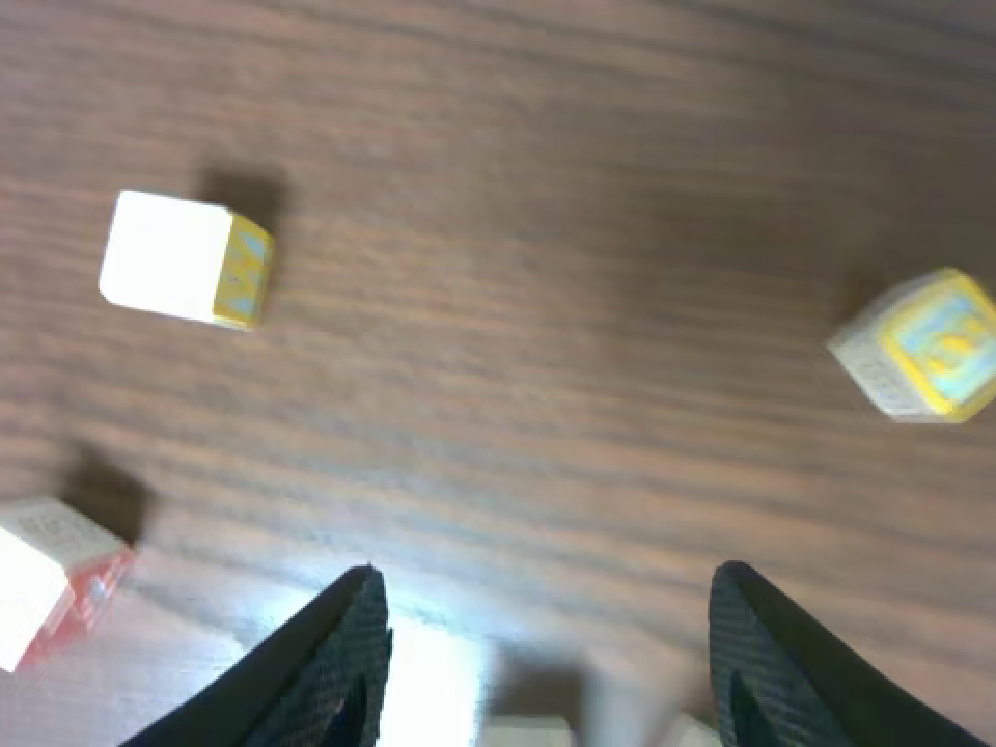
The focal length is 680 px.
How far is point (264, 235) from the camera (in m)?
0.204
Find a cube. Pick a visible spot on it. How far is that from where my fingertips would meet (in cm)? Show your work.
Where the fingertips would meet: at (537, 617), depth ≈ 9.5 cm
Cube: at (187, 256), depth ≈ 18.1 cm
Forward = object depth - fingertip depth = 18.1 - 9.5 = 8.6 cm
Right of the fingertips ≈ -9.5 cm
Down from the fingertips ≈ -6.6 cm
Distance = √(forward² + right² + down²) = √(8.6² + (-9.5)² + (-6.6)²) = 14.4 cm
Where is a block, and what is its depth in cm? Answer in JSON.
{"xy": [32, 567], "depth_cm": 17.5}
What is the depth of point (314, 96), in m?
0.216
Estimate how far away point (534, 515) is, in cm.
20.5
